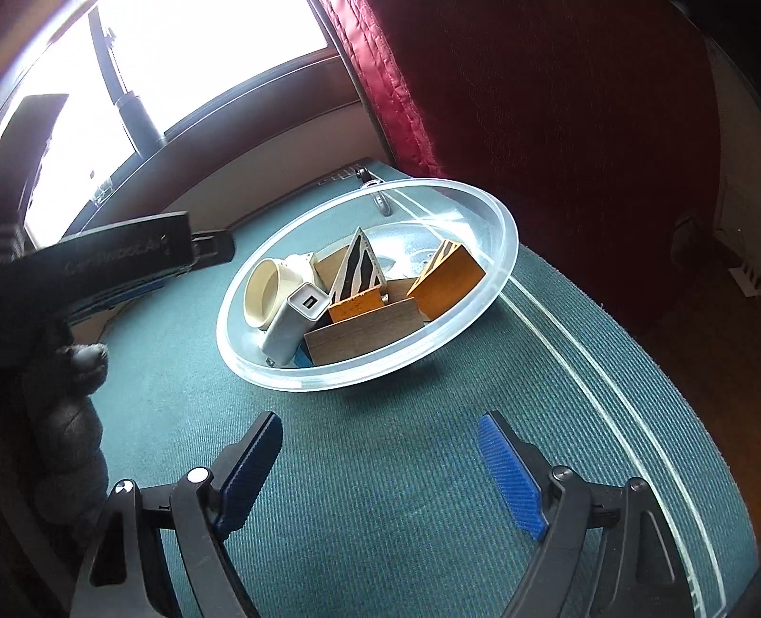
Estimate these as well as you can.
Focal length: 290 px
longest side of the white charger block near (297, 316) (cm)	5.2
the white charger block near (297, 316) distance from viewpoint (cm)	14.9
